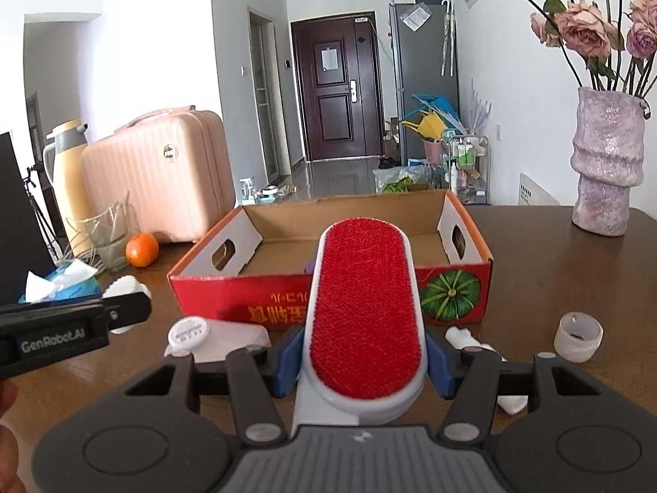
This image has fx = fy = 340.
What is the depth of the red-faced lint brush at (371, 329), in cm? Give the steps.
True span ≈ 4.8 cm
Edge pixels: (305, 321), (425, 337)
Apparent span = √((425 − 305)² + (337 − 321)²) = 121 px
Distance from the camera = focal length × true span / apparent span = 340 × 4.8 / 121 = 13.5 cm
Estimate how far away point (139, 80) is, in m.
2.290
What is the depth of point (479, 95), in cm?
201.1
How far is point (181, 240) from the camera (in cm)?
55.8
